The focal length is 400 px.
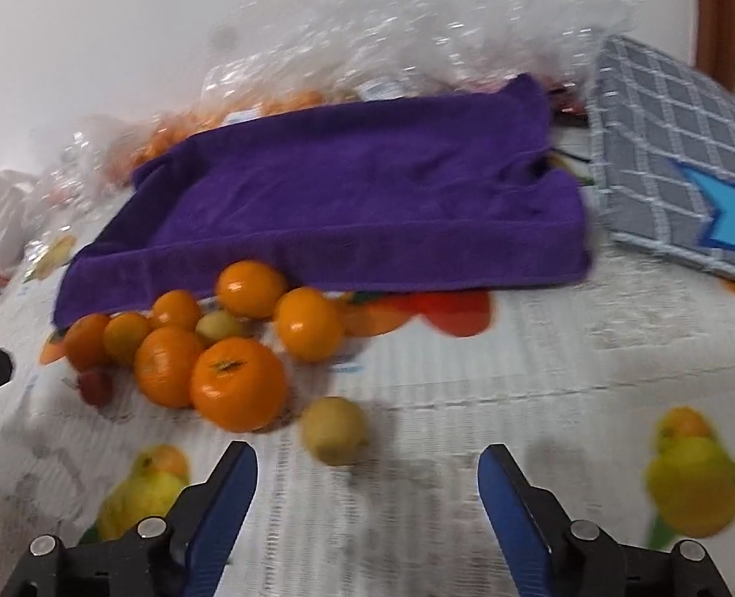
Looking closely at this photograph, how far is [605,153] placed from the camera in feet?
0.81

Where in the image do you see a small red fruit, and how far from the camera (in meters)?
[95, 387], 0.186 meters

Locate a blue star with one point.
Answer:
(708, 179)

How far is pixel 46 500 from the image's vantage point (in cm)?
14.7

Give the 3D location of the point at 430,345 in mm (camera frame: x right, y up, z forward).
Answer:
(30, -22, 186)

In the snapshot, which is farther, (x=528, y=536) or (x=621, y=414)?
(x=621, y=414)

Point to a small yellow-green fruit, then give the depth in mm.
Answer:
(333,429), 144 mm

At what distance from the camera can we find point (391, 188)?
27.5 cm

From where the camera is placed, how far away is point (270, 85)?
0.41 metres

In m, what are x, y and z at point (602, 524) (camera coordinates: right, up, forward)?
(0.089, -0.081, 0.111)

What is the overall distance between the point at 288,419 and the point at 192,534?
4.14 inches

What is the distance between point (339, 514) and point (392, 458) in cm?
3.1

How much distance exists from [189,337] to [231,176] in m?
0.22

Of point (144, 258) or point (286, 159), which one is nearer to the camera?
point (144, 258)

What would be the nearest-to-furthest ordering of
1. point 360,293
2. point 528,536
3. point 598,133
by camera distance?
point 528,536
point 360,293
point 598,133

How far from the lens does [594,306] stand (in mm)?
184

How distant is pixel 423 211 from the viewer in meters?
0.25

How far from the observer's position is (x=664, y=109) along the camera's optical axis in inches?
10.29

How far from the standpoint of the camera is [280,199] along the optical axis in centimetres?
29.7

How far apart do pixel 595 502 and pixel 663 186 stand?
0.731 feet
